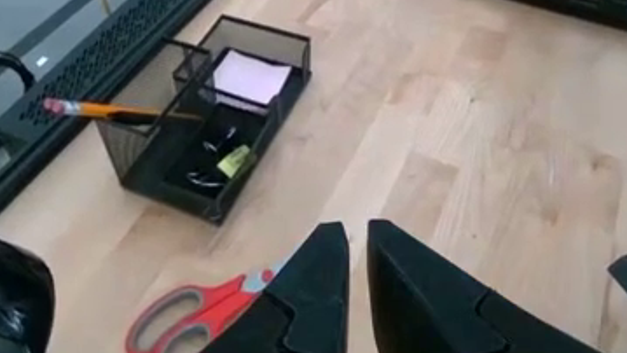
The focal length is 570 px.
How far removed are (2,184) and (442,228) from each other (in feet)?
1.270

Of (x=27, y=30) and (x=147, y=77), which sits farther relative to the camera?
(x=27, y=30)

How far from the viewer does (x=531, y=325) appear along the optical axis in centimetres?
6.7

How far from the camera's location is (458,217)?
0.499 metres

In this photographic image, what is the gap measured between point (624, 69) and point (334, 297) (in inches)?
25.70

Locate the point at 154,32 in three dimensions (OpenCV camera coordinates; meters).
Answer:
(-0.179, -0.162, 0.620)

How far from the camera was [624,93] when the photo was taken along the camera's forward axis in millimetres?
595

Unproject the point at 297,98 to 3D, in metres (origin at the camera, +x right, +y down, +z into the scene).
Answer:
(-0.017, -0.081, 0.582)

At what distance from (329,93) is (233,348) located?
21.15 inches

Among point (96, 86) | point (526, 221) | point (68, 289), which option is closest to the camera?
point (68, 289)

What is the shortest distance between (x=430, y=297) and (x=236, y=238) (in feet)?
1.367

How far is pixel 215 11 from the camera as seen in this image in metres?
0.669

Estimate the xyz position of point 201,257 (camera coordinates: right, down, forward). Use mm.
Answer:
(-93, 66, 470)

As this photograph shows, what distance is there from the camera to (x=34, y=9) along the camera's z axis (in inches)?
80.30

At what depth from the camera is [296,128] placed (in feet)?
1.832

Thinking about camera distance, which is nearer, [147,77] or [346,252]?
[346,252]

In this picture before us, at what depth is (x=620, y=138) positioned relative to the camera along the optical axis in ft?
1.825

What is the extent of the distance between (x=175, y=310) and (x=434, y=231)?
0.223 meters

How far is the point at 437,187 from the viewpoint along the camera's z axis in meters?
0.518

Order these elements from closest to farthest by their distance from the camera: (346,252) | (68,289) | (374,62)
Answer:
1. (346,252)
2. (68,289)
3. (374,62)

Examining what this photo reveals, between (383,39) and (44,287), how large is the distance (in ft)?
1.604

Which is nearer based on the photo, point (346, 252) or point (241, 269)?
point (346, 252)

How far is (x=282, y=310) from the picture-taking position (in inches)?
2.79
